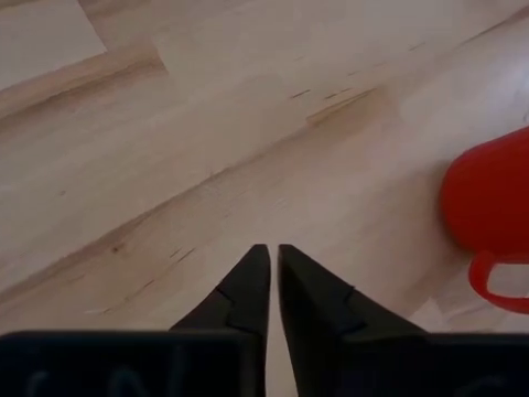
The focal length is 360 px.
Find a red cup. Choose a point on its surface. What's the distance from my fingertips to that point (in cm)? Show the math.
Where the fingertips would meet: at (275, 264), depth: about 11.0 cm
Red cup: at (527, 205), depth: about 18.7 cm
Ahead = object depth - fingertip depth = 18.7 - 11.0 = 7.7 cm
Right of the fingertips: about 14.1 cm
Down from the fingertips: about -1.7 cm
Straight-line distance = sqrt(ahead^2 + right^2 + down^2) = sqrt(7.7^2 + 14.1^2 + (-1.7)^2) = 16.2 cm
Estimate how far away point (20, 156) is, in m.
0.183
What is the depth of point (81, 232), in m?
0.184
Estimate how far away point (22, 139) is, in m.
0.184
